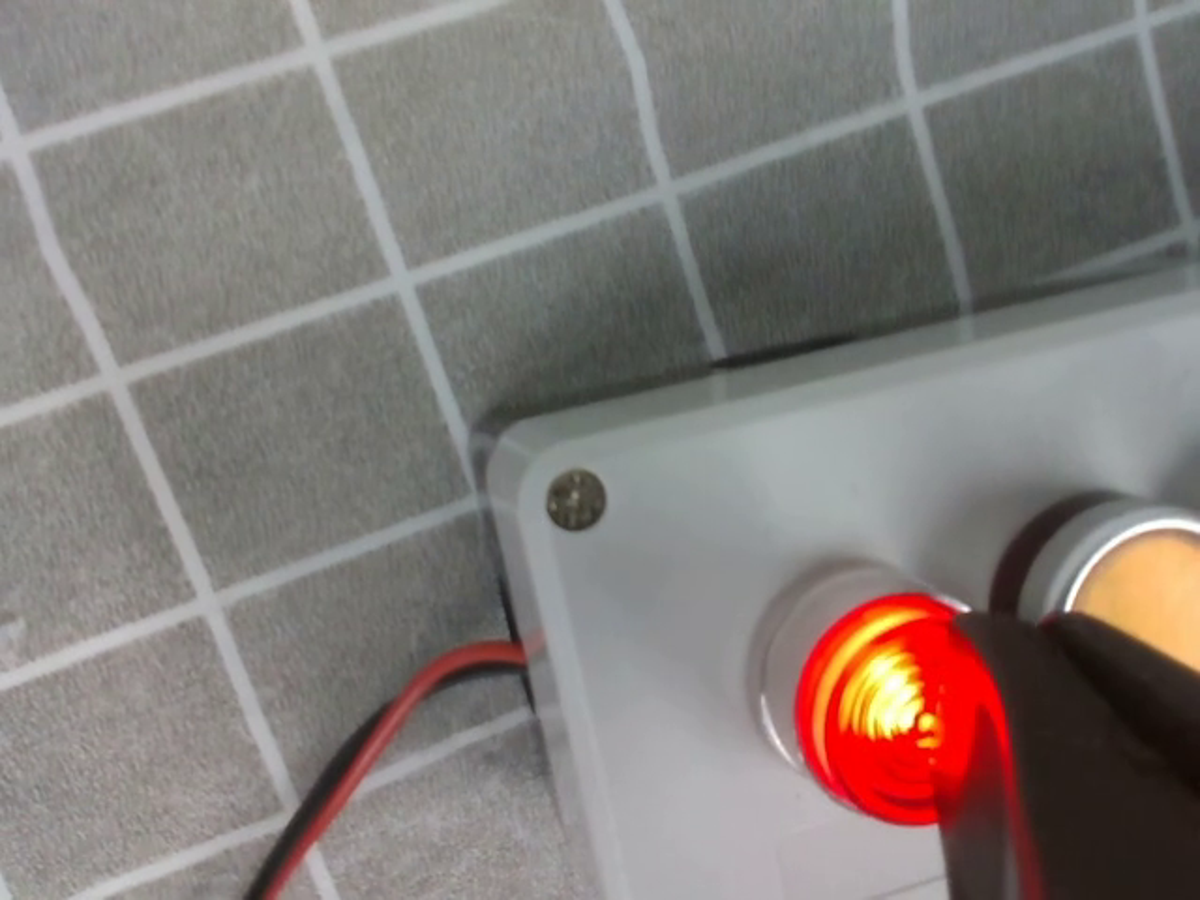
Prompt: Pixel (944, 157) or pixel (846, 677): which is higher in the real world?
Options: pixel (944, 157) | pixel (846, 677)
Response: pixel (846, 677)

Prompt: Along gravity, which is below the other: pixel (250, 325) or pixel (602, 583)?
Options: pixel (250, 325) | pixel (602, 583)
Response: pixel (250, 325)

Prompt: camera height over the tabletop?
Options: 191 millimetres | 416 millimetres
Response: 191 millimetres

